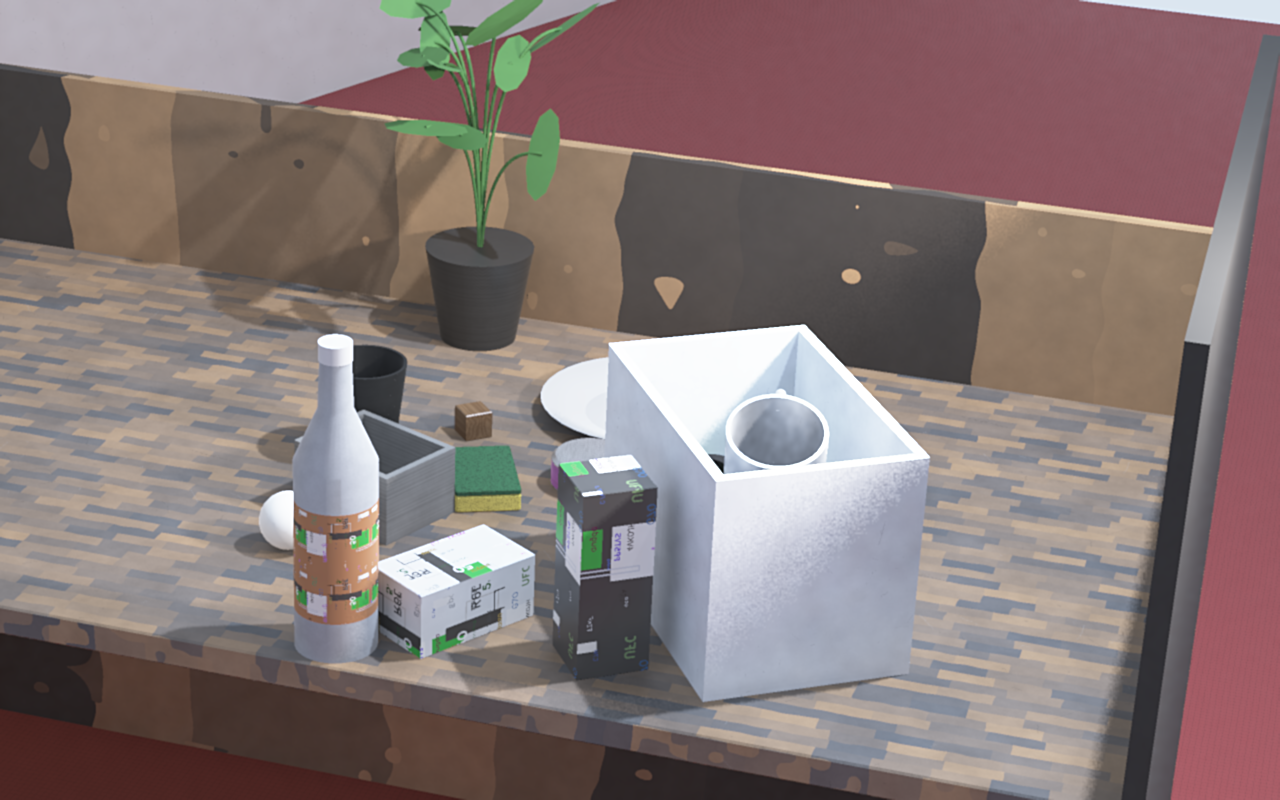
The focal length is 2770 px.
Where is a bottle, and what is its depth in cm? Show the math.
Pixel: (335, 520)
Edge pixels: (293, 499), (378, 499)
Size in the image = 378 − 293 = 85 px
Real size ≈ 7.5 cm
Distance from the camera = focal length × real size / size in the image = 2770 × 7.5 / 85 = 244.4 cm
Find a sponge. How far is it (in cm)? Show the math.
Pixel: (486, 479)
Edge pixels: (455, 479), (517, 477)
Size in the image = √((517 − 455)² + (479 − 477)²) = 62 px
Real size ≈ 6.3 cm
Distance from the camera = focal length × real size / size in the image = 2770 × 6.3 / 62 = 281.5 cm
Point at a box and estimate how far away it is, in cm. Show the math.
Pixel: (604, 566)
Edge pixels: (601, 676), (608, 458)
Size in the image = √((608 − 601)² + (676 − 458)²) = 218 px
Real size ≈ 19.9 cm
Distance from the camera = focal length × real size / size in the image = 2770 × 19.9 / 218 = 252.9 cm
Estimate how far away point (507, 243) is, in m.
3.147
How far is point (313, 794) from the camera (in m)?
3.531
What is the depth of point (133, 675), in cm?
360.1
